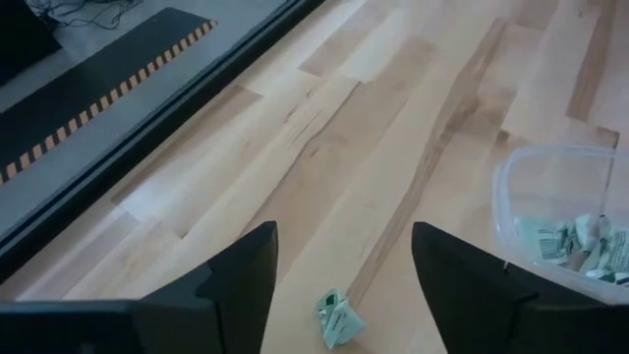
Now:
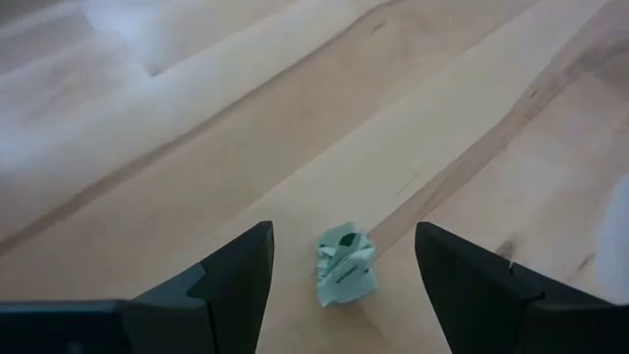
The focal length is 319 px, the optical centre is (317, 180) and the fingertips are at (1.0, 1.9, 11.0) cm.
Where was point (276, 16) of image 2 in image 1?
[247, 168]
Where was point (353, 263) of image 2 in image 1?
[337, 314]
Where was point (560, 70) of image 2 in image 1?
[438, 137]
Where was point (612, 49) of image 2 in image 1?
[466, 111]
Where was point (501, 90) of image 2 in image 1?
[405, 164]
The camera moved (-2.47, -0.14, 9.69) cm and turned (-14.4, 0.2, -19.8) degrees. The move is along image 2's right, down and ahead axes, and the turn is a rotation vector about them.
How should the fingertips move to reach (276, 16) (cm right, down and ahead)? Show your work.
Same point in image 1: (247, 168)
Lens distortion: small
With the camera's turn undone = (247, 168) rotated by (14.4, -0.2, 19.8) degrees = (265, 62)
Disparity in y = 62 - 16 = 46 px
Pixels from centre = 62 - 180 = -118 px
Depth = (focal length * move down - pixels from centre * move ahead) / disparity = (319 * (-0.14) - (-118) * 9.69) / 46 = (-44.66 - (-1143.42)) / 46 = 1098.76 / 46 = 23.9 cm
Right of the camera = (x - centre x) * depth / focal length = (276 - 317) * 23.9 / 319 = -3.1 cm
Down from the camera = (y - centre y) * depth / focal length = (16 - 180) * 23.9 / 319 = -12.3 cm
From the fingertips = (right, down, depth) - fingertips = (-3.1, -12.3, 23.9) - (1.0, 1.9, 11.0) = (-4.1, -14.2, 12.9) cm
If I closed now, would that point be between the fingertips? no
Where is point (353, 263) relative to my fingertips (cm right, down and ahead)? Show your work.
Same point in image 1: (337, 314)
Lens distortion: small
With the camera's turn undone = (337, 314) rotated by (14.4, -0.2, 19.8) degrees = (304, 227)
Disparity in x = 304 - 353 = -49 px
Pixels from centre = 304 - 317 = -13 px
Depth = (focal length * move right - pixels from centre * move ahead) / disparity = (319 * (-2.47) - (-13) * 9.69) / (-49) = (-787.93 - (-125.97)) / (-49) = -661.96 / (-49) = 13.5 cm
Right of the camera = (x - centre x) * depth / focal length = (353 - 317) * 13.5 / 319 = 1.5 cm
Down from the camera = (y - centre y) * depth / focal length = (263 - 180) * 13.5 / 319 = 3.5 cm
From the fingertips = (right, down, depth) - fingertips = (1.5, 3.5, 13.5) - (1.0, 1.9, 11.0) = (0.5, 1.6, 2.5) cm
If I closed now, would that point be between the fingertips? no
